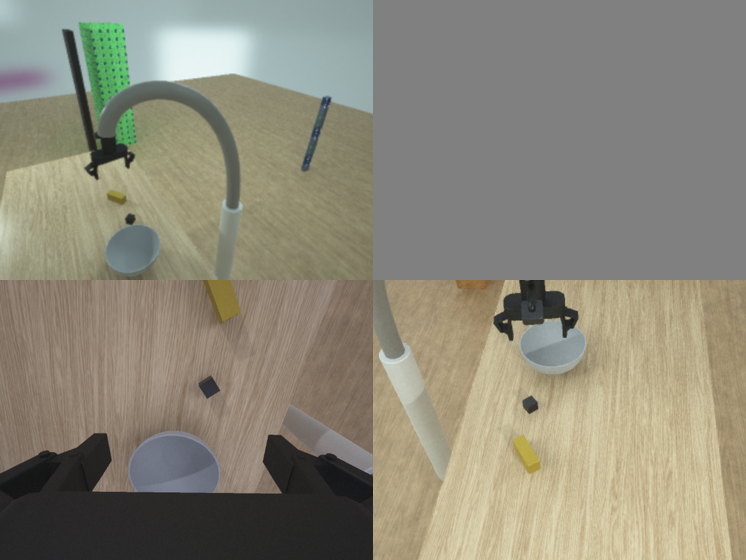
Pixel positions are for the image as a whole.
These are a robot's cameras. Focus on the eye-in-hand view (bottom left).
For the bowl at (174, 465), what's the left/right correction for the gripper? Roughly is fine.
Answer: left 3 cm
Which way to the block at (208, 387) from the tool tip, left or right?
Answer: right
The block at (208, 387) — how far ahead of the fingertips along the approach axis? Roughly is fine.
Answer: 23 cm
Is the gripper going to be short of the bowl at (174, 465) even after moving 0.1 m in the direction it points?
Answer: yes
